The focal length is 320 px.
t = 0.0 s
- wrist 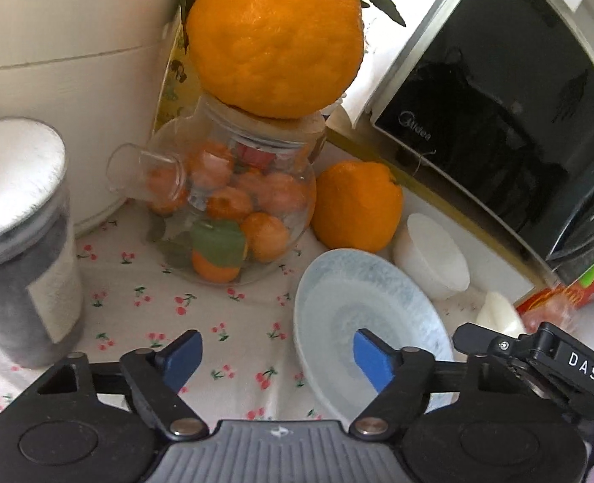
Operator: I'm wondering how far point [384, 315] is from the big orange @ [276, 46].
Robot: Approx. 25.5 cm.
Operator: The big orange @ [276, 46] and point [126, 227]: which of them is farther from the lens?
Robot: Point [126, 227].
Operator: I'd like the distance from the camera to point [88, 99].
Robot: Approx. 11.8 cm.
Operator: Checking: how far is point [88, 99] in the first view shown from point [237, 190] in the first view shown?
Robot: Approx. 10.9 cm.
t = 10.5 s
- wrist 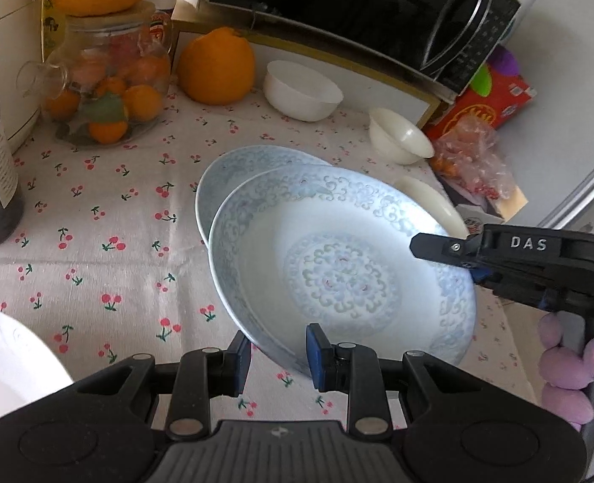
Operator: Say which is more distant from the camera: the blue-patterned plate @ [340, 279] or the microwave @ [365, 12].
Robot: The microwave.
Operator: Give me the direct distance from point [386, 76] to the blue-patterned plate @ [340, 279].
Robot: Approx. 43.4 cm.
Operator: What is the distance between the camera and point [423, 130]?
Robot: Approx. 73.9 cm.
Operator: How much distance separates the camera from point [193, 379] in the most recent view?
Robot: Approx. 7.7 cm.
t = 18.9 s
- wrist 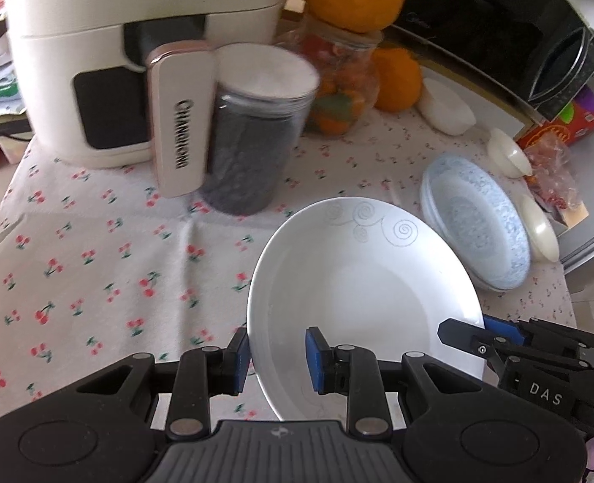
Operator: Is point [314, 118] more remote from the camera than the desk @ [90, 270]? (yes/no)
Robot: Yes.
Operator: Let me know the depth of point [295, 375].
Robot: Approx. 15.0 cm.
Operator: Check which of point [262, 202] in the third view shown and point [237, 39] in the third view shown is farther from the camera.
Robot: Point [262, 202] in the third view shown.
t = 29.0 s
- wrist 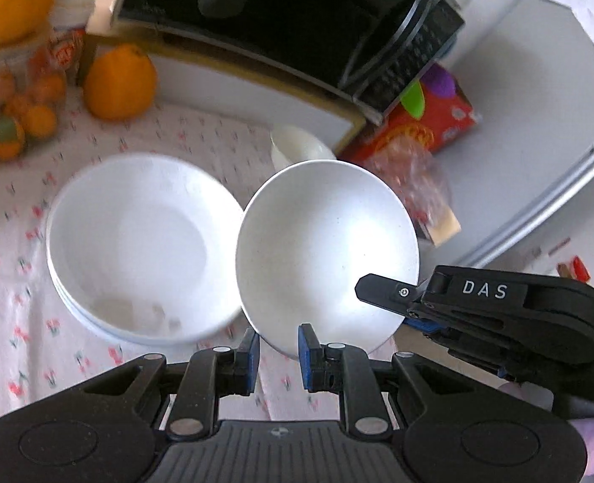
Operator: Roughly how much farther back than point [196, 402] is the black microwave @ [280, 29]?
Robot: Approx. 28.0 cm.
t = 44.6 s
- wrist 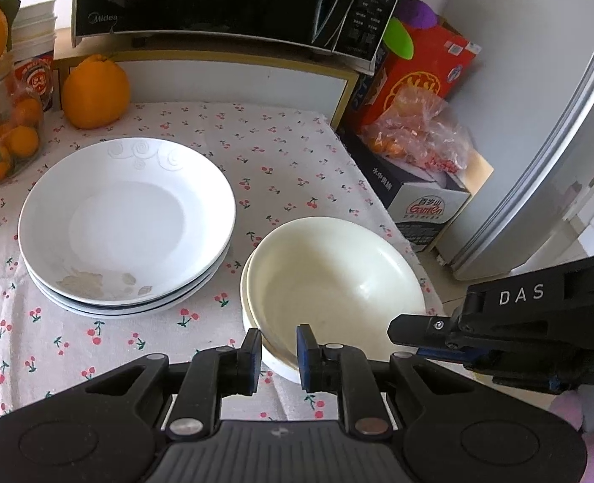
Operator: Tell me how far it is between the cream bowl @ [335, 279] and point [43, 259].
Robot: Approx. 21.1 cm.
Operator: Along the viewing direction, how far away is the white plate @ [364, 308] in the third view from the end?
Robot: Approx. 19.9 cm.
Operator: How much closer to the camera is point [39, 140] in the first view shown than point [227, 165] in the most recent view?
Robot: 26.0 cm.
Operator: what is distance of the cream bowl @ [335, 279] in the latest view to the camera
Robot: Approx. 21.8 cm.
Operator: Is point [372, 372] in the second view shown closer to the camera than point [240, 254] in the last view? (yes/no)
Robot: Yes.
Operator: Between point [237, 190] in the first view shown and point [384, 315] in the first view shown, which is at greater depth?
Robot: Point [384, 315] in the first view shown.
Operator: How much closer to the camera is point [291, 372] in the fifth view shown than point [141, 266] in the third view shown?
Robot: 6.4 cm.
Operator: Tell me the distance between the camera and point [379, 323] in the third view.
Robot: Approx. 19.6 cm.
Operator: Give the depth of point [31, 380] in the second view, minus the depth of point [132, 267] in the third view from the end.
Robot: -9.2 cm.
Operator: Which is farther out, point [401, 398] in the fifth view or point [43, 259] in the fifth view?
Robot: Point [43, 259] in the fifth view.
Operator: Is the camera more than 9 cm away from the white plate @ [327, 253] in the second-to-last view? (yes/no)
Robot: Yes.
